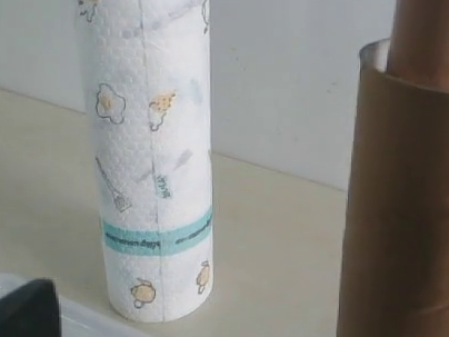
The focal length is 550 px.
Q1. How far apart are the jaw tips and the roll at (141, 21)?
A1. 24.1 cm

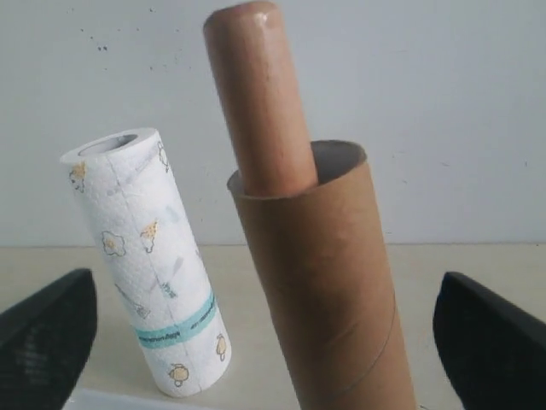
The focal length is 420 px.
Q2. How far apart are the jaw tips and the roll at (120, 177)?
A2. 24.7 cm

